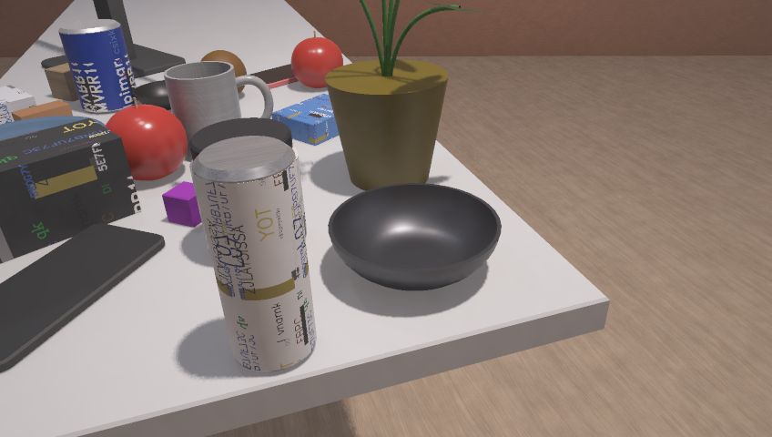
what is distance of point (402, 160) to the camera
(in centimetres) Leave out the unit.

51.5

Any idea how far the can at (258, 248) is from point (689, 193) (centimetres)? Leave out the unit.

204.8

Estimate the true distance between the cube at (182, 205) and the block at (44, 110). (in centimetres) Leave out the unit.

38.1

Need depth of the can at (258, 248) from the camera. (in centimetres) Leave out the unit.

29.3

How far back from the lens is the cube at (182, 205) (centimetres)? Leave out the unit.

48.4

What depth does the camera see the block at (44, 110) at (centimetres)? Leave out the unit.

72.6

